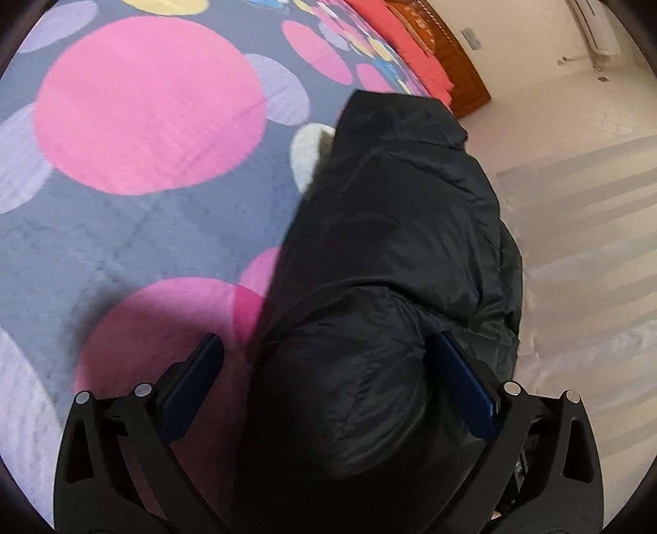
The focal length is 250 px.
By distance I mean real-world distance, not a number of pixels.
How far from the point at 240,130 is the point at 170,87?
57mm

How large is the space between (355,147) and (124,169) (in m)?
0.132

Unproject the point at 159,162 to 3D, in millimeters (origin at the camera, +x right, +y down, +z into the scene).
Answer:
(-83, -50, 94)

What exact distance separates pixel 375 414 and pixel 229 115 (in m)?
0.177

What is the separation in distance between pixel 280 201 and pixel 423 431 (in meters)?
0.145

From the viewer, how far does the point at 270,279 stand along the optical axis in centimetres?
13.3

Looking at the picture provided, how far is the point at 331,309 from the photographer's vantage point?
95mm

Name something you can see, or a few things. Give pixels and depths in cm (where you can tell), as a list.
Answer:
- red pillow (411, 49)
- wooden headboard (459, 61)
- black puffy jacket (389, 230): 11.1 cm

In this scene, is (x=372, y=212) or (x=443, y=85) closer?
(x=372, y=212)

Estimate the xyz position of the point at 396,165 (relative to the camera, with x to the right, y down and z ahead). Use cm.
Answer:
(3.8, -5.7, 13.2)

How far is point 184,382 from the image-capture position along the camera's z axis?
0.069m

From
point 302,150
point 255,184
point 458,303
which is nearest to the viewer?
point 458,303

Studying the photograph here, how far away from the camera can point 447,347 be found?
9.2 cm

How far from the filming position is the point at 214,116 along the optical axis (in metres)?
0.122

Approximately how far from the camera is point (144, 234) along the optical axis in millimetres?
86

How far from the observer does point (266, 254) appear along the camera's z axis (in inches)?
5.30

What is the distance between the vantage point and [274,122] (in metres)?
0.161

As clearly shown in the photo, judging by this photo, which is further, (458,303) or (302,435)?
(458,303)
